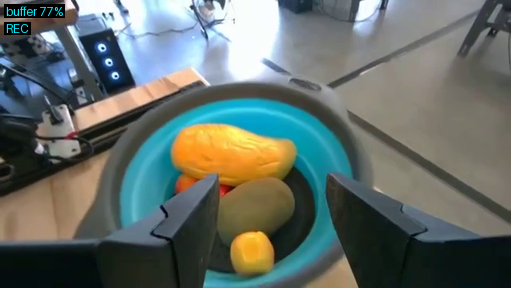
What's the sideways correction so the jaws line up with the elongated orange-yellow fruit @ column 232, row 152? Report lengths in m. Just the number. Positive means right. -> -0.031
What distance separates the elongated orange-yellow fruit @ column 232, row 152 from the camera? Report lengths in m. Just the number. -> 0.231
